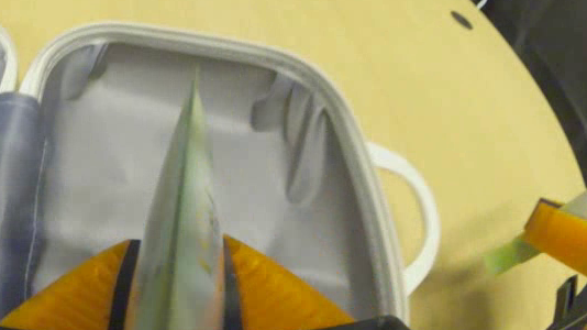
In this photo, of pixel (25, 202) and pixel (77, 312), the one closer to the camera is pixel (77, 312).
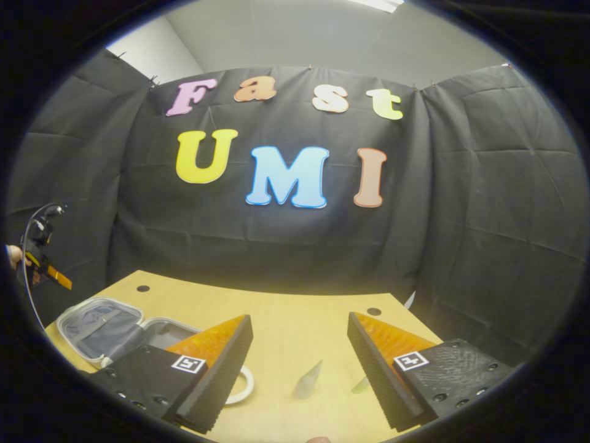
In this photo, of the table at (286, 320) and pixel (194, 115), the one closer to the camera is the table at (286, 320).
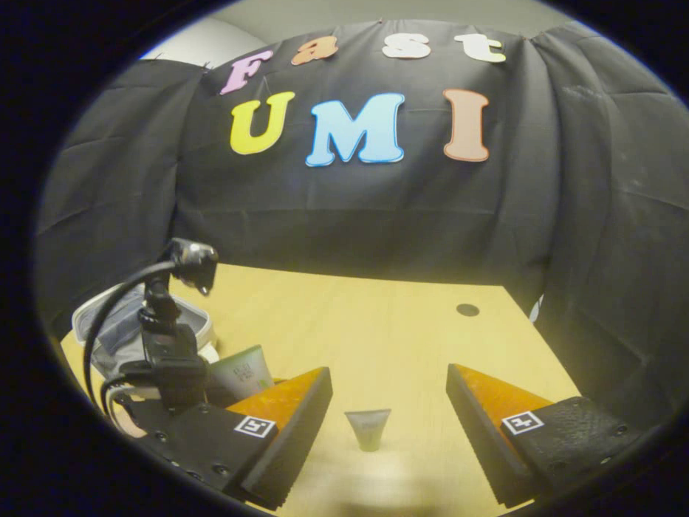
In this photo, of pixel (413, 321) and pixel (383, 156), the one closer to the camera is pixel (413, 321).
